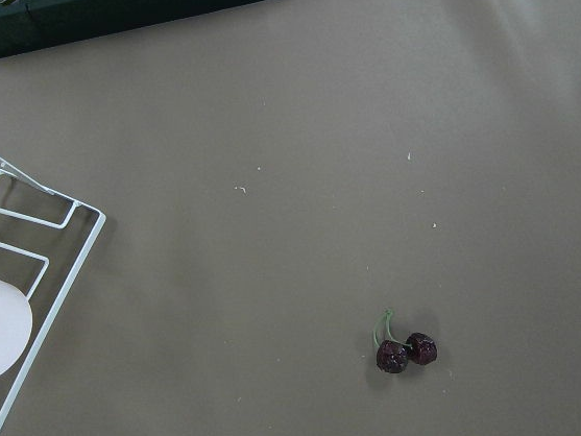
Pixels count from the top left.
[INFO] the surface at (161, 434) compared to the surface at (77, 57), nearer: surface at (161, 434)
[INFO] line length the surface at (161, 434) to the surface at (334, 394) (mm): 148
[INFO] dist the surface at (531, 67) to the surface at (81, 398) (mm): 537
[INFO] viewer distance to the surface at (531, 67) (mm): 512
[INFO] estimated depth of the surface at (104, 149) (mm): 455
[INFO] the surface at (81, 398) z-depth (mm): 401
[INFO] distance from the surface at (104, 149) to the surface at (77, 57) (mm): 104
